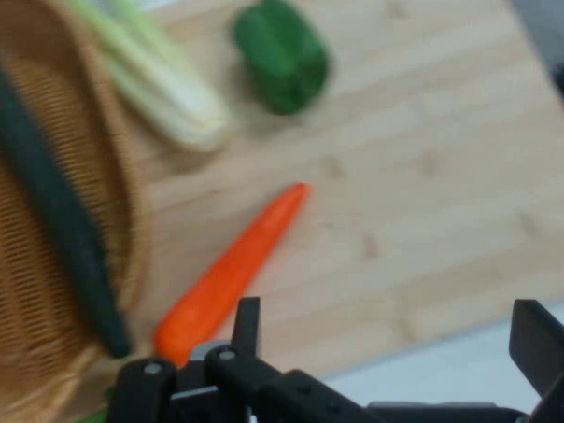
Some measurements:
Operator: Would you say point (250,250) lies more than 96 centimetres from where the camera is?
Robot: Nope.
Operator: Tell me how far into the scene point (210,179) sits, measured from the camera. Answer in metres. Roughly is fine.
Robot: 0.48 metres.
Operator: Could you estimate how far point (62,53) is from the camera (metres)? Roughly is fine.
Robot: 0.49 metres.
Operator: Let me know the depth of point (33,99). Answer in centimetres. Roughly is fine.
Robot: 50 centimetres.
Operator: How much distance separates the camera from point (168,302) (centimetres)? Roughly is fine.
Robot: 45 centimetres.
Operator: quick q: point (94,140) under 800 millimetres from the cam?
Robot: Yep.
